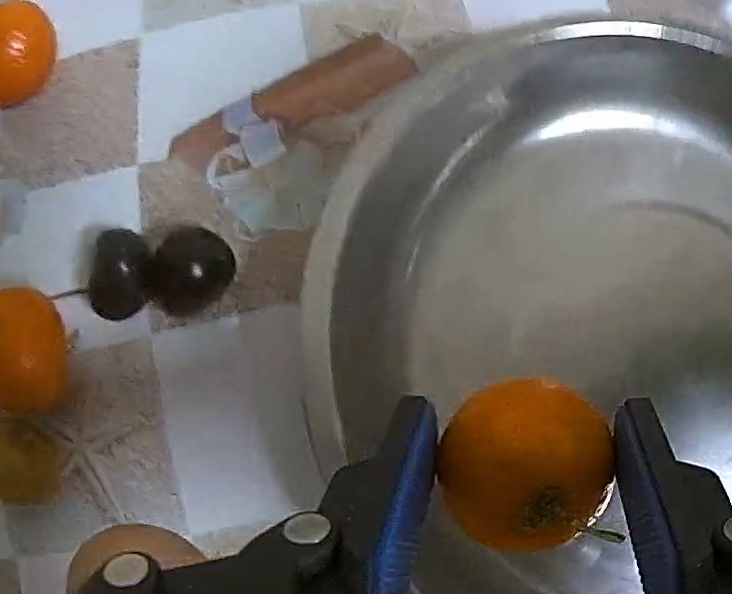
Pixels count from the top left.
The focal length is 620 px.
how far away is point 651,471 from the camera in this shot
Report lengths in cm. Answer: About 9 cm
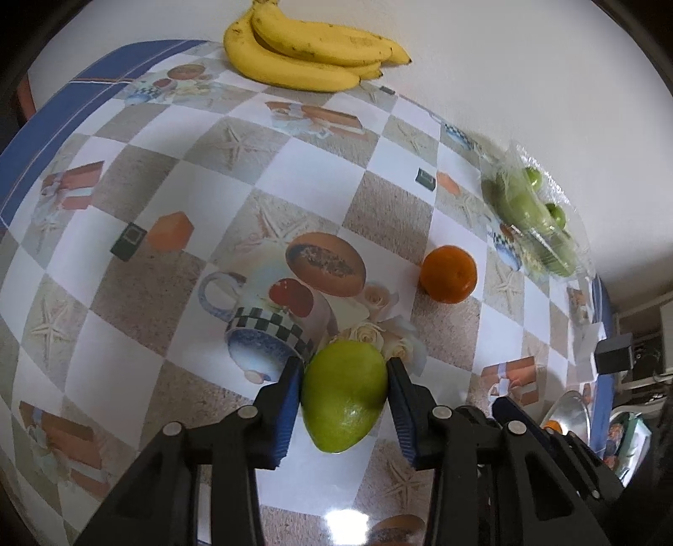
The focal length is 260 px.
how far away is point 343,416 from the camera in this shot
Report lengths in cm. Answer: About 10 cm
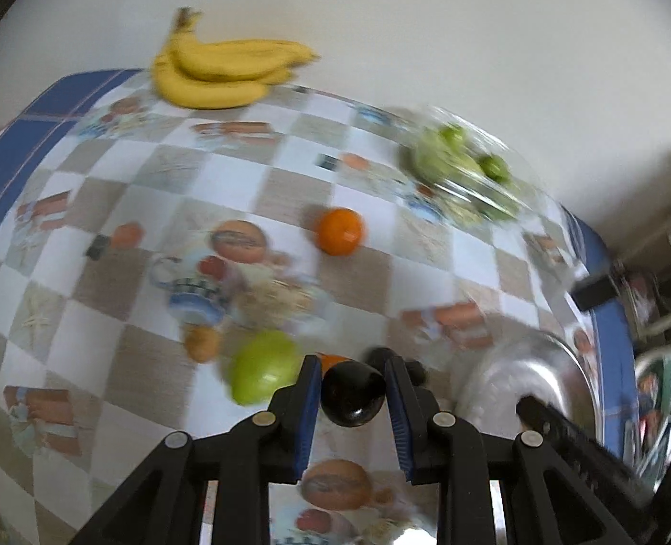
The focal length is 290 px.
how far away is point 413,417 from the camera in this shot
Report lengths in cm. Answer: About 7 cm
